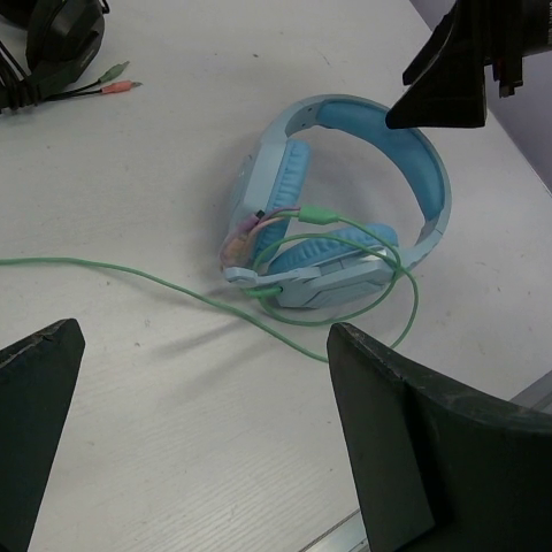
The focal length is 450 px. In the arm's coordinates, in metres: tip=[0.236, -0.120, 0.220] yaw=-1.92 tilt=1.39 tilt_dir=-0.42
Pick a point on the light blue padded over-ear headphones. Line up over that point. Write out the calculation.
Light blue padded over-ear headphones: at (317, 273)
Where the gripper would land: (107, 431)
Gap right in the image ≈ 0.141 m
Gap up in the image ≈ 0.121 m
Image right, in the arm's axes = (cos(yaw), sin(yaw)) = (cos(-1.92), sin(-1.92)) = (-0.342, -0.940)
Image up, in the arm's axes = (-sin(yaw), cos(yaw)) = (0.940, -0.342)
Move = gap right * image right + gap up * image up = 0.141 * (-0.342, -0.940) + 0.121 * (0.940, -0.342) = (0.066, -0.174) m
New position = tip + move = (0.236, -0.120) + (0.066, -0.174) = (0.302, -0.294) m
Length of the move = sqrt(0.066^2 + (-0.174)^2) = 0.186 m
Lined up before the move (within 0.02 m)? 0.186 >= 0.02, so no
